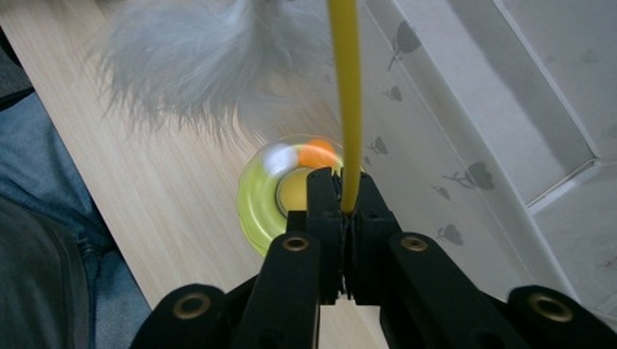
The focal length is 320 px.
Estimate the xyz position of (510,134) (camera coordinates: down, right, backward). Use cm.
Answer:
(-5.0, 25.3, -39.3)

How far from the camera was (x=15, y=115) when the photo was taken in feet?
1.204

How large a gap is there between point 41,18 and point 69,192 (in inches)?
7.98

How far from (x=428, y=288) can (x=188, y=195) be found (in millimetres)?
331

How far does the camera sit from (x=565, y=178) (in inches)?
15.37

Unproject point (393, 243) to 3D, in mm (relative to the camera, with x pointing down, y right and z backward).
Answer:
(16, 20, -74)

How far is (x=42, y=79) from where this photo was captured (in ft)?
1.156

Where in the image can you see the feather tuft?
(181, 66)

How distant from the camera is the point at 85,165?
13.59 inches

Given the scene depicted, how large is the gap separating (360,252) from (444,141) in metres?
0.148

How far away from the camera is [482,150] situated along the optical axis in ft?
0.596

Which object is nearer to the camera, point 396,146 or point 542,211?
point 396,146

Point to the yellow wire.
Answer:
(347,109)

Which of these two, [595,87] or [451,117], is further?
[595,87]

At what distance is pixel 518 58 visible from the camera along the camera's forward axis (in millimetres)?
407

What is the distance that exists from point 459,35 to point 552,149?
0.608ft

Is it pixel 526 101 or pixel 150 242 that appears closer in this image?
pixel 150 242

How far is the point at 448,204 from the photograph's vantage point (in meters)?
0.235

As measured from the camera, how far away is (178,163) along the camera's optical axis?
35.5 centimetres
